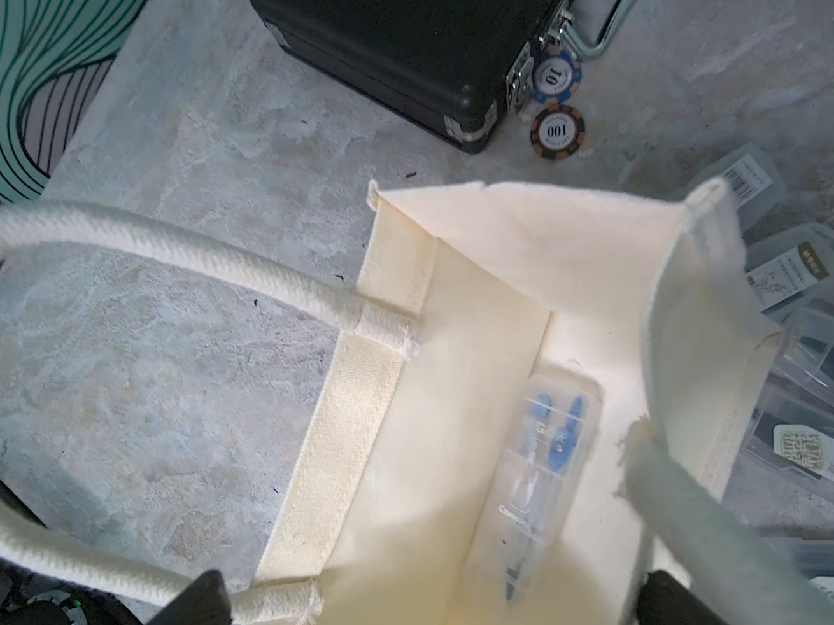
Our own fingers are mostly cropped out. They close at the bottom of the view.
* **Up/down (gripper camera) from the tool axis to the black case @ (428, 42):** Up.
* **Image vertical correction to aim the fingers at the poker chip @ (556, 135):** Up.
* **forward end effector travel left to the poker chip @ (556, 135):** 0.303 meters.
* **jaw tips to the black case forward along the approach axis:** 0.284 meters.
